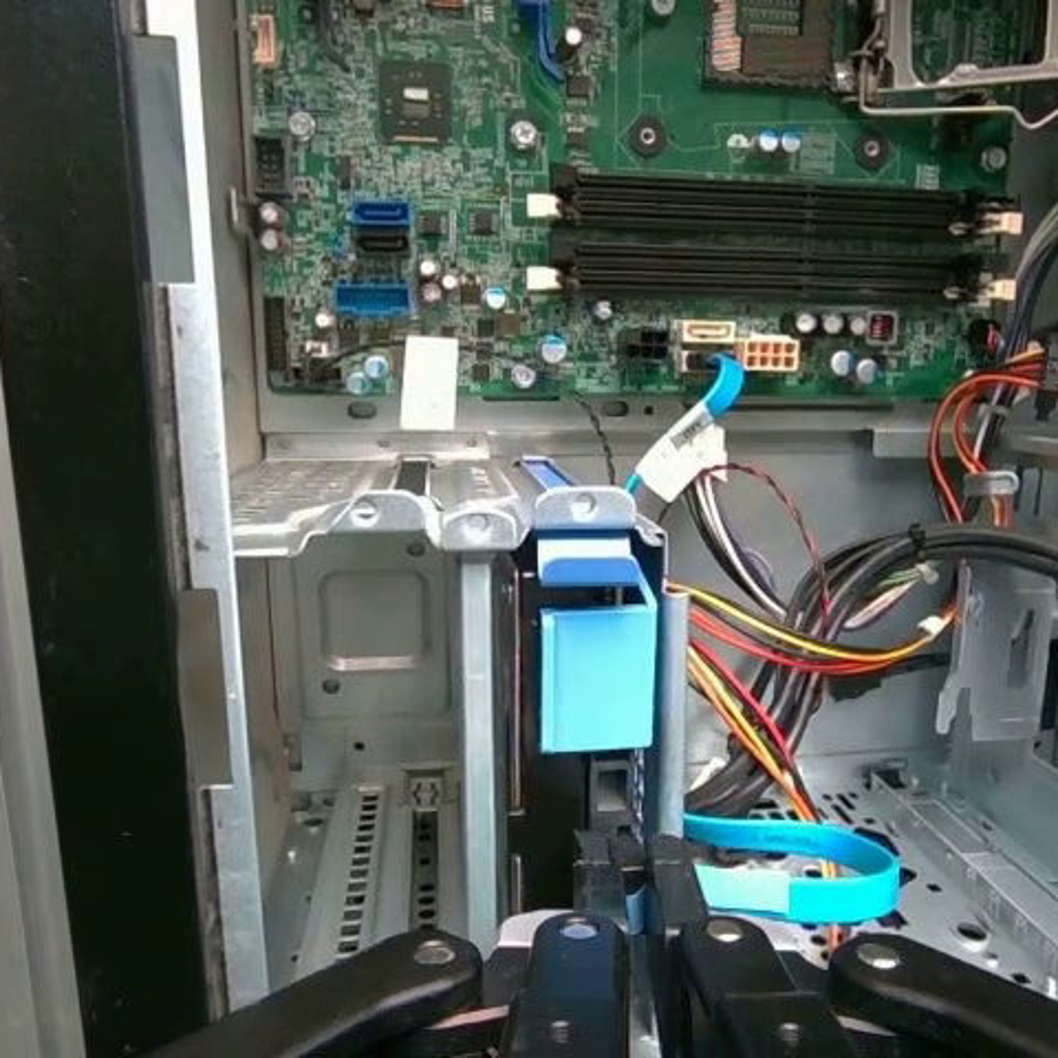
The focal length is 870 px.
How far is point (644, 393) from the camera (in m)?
0.29
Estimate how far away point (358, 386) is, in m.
0.27
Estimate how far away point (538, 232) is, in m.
0.27
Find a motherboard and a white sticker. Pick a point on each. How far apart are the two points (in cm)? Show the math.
Motherboard: at (596, 91), depth ≈ 26.8 cm
White sticker: at (430, 382), depth ≈ 22.1 cm
Offset in the image plane ≈ 10.8 cm
Depth offset = 26.8 − 22.1 = 4.7 cm
Distance = √(offset in the image plane² + depth offset²) = √(10.8² + 4.7²) = 11.8 cm
